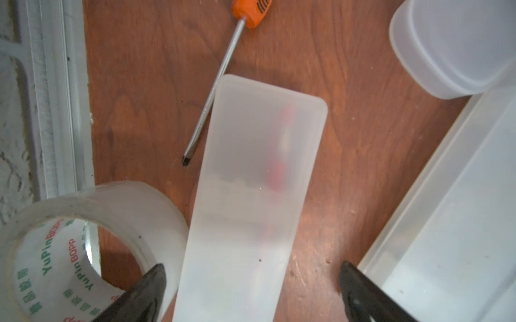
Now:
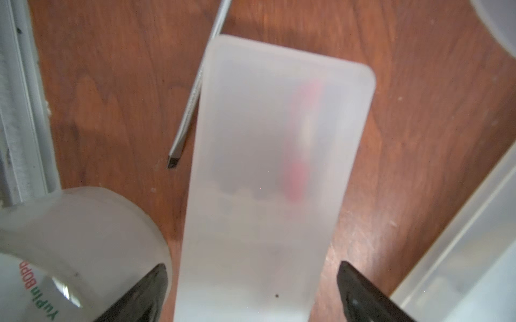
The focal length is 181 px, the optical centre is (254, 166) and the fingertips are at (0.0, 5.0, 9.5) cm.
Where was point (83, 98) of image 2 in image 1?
[119, 112]
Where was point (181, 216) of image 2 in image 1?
[189, 204]
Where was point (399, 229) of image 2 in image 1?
[357, 216]
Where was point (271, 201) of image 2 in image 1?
[258, 190]
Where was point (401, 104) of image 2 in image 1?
[354, 122]
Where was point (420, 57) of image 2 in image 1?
[365, 91]
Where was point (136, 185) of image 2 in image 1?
[156, 179]
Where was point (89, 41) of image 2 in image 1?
[128, 71]
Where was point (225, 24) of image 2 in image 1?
[229, 63]
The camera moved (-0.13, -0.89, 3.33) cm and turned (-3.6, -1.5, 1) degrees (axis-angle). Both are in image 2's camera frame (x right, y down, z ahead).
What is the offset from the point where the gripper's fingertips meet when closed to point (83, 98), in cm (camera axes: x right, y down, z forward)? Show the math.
Same point in image 1: (119, 112)
Lens distortion: small
With the camera's turn undone = (119, 112) rotated by (3.6, 1.5, -1) degrees = (123, 103)
Shift in x = 123 - 83 = 40 px
Pixels from centre = 123 - 254 = -131 px
Depth = (focal length * move right - pixels from centre * move ahead) / shift = (181 * (-0.13) - (-131) * 3.33) / 40 = (-23.53 - (-436.23)) / 40 = 412.7 / 40 = 10.3 cm
Right of the camera ~ -9.7 cm
Down from the camera ~ -3.6 cm
From the fingertips = (right, down, depth) - fingertips = (-9.7, -3.6, 10.3) - (0.0, 5.0, 9.5) = (-9.7, -8.6, 0.8) cm
Would closing now pinch that exact spot? no
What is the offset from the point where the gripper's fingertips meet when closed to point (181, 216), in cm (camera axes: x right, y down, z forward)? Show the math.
Same point in image 1: (189, 204)
Lens distortion: small
With the camera's turn undone = (189, 204) rotated by (3.6, 1.5, -1) degrees = (196, 193)
Shift in y = 193 - 216 = -23 px
Pixels from centre = 193 - 166 = 27 px
Depth = (focal length * move down - pixels from centre * move ahead) / shift = (181 * (-0.89) - 27 * 3.33) / (-23) = (-161.09 - 89.91) / (-23) = -251 / (-23) = 10.9 cm
Right of the camera ~ -4.4 cm
Down from the camera ~ 2.8 cm
From the fingertips = (right, down, depth) - fingertips = (-4.4, 2.8, 10.9) - (0.0, 5.0, 9.5) = (-4.4, -2.2, 1.4) cm
Would closing now pinch that exact spot? no
